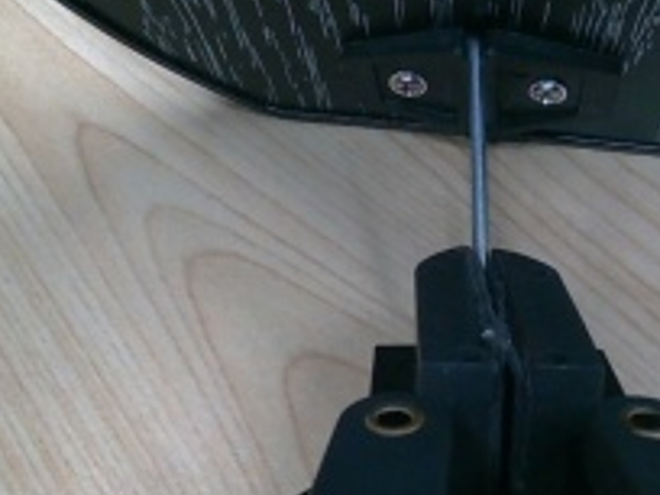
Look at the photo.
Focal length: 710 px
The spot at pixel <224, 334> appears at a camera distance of 123 mm.
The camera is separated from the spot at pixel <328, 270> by 128 mm.
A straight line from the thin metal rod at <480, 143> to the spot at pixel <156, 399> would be 66 mm long.
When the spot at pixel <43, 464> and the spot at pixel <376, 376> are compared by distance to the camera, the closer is the spot at pixel <376, 376>.
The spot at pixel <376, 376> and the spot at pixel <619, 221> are 65 mm apart.
